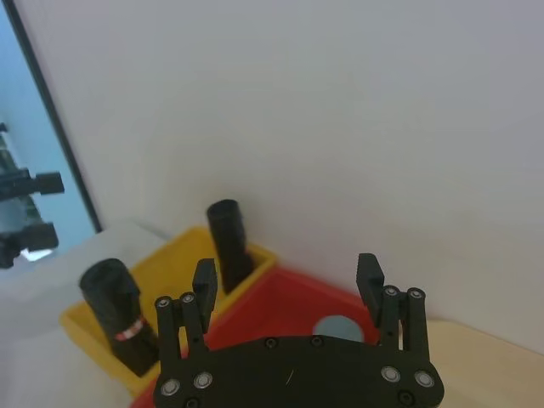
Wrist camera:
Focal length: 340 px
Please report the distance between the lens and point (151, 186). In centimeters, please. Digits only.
63.0
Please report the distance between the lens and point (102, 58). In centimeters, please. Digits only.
54.5
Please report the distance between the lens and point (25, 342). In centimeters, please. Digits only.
46.6
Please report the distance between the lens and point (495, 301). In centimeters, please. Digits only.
31.9
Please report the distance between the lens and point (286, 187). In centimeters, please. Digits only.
42.3
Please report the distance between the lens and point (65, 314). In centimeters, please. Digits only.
41.7
